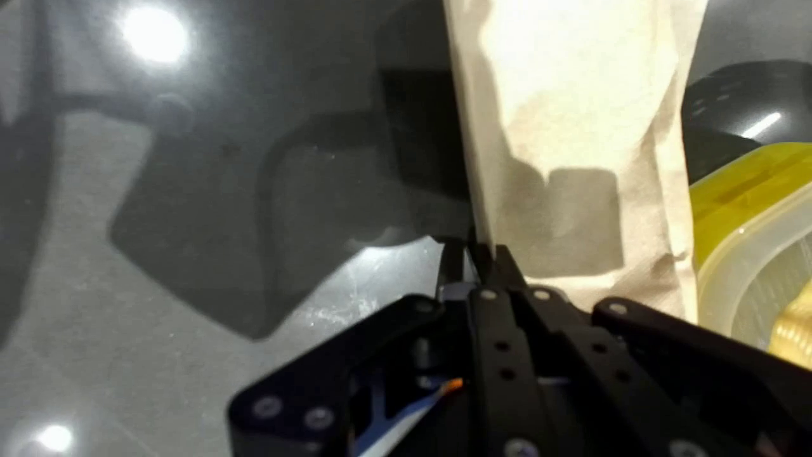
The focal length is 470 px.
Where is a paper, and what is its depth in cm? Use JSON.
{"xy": [571, 67], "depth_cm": 17.3}
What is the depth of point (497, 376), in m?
0.088
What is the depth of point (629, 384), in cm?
8.6
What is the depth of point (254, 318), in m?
0.202
